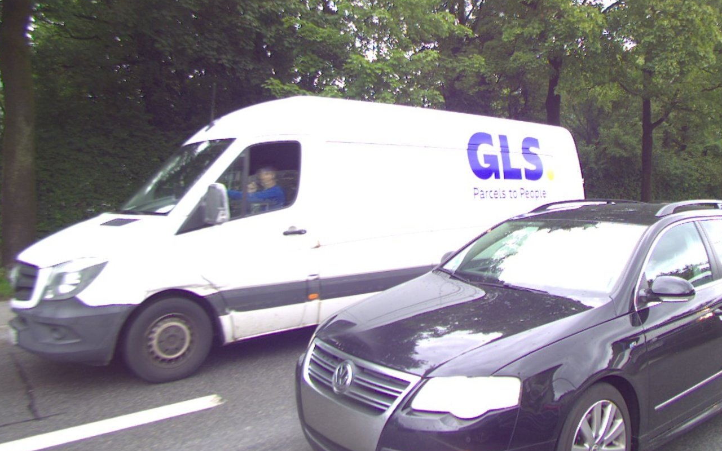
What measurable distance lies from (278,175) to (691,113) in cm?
1763

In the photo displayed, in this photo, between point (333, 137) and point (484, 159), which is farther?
point (484, 159)

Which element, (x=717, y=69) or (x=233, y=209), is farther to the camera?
(x=717, y=69)

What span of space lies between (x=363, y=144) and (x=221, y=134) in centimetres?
146

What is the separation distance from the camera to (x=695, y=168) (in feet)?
115

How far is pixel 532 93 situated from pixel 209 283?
2625cm

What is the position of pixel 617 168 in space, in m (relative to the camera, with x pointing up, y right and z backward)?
(2.97, 13.87, -28.96)

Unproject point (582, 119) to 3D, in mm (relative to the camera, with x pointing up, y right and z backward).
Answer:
(6382, 13930, -33751)

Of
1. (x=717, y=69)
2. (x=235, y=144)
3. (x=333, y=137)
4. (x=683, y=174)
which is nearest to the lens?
(x=235, y=144)

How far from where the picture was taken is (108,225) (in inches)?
202

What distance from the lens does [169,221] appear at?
16.0 ft

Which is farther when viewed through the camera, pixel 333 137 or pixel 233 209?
pixel 333 137

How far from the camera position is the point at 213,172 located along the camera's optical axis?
499 centimetres

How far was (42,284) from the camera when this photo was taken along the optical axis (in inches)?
201

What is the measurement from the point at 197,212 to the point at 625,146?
93.5ft

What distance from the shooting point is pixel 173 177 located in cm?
647

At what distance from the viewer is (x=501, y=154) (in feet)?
23.9

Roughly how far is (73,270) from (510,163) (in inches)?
204

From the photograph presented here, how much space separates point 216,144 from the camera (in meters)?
5.58

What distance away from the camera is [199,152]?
6.66 m

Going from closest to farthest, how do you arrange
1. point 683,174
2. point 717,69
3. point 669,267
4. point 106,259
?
point 669,267, point 106,259, point 717,69, point 683,174

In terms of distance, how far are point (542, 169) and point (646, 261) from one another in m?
4.06

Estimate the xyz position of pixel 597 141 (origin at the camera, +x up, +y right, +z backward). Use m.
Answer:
(5.12, 15.01, -34.11)
